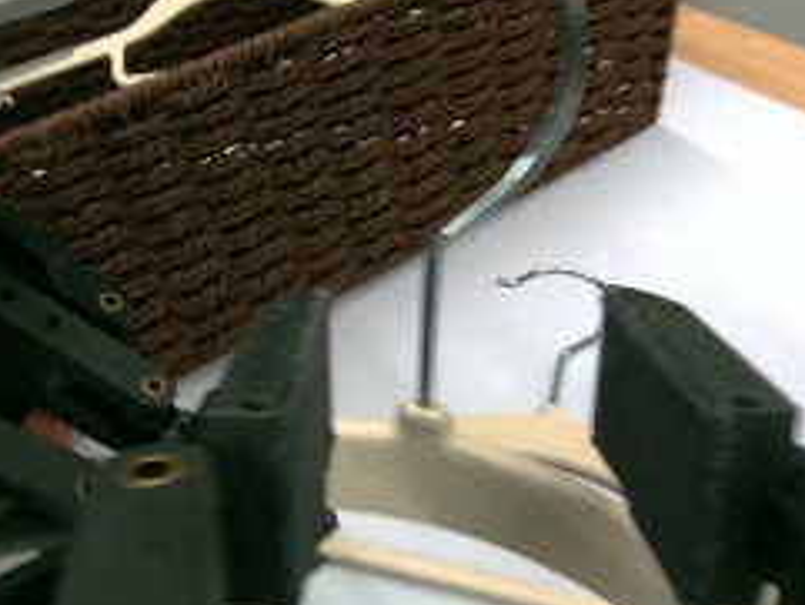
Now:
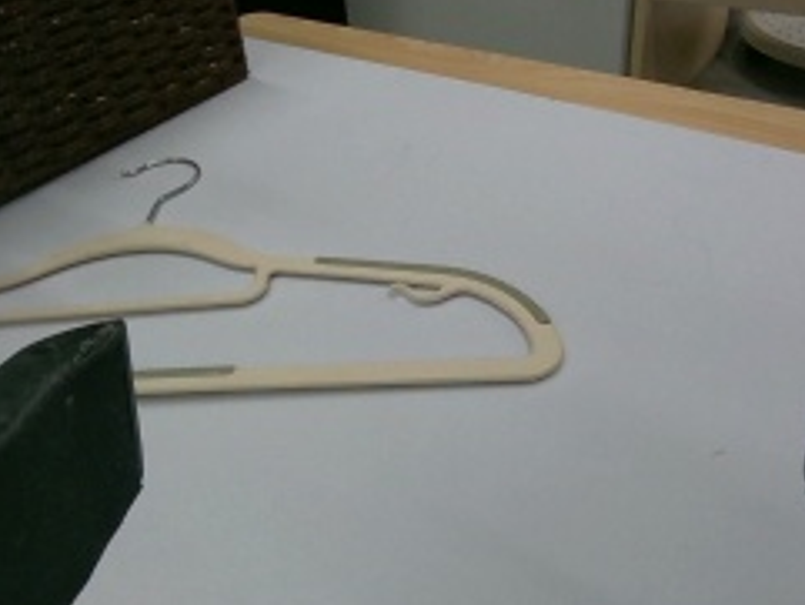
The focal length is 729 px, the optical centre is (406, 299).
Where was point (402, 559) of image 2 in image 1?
out of view
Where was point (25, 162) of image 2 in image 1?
[376, 248]
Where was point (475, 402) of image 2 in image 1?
out of view
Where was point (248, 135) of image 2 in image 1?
[678, 244]
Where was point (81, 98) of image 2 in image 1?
[462, 163]
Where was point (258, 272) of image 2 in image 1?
hidden
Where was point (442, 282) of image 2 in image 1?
out of view
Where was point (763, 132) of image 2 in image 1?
out of view
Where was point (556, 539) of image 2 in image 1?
out of view
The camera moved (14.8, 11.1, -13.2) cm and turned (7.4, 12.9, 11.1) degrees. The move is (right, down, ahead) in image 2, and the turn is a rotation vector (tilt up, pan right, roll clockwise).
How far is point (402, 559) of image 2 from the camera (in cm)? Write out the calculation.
In image 1: out of view, so can't triangulate
Depth ≈ 23.2 cm
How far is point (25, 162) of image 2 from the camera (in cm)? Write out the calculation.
In image 1: (376, 248)
Lens distortion: small
Without the rotation = (376, 248) rotated by (-7.4, -12.9, -11.1) degrees = (208, 365)
Disparity in y = 365 − 162 = 203 px
Pixels from centre = 365 − 299 = 66 px
Depth = (focal length × move down − pixels from centre × move ahead) ÷ disparity = (729 × 11.1 − 66 × (-13.2)) ÷ 203 = (8091.9 − (-871.2)) ÷ 203 = 8963.1 ÷ 203 = 44.2 cm
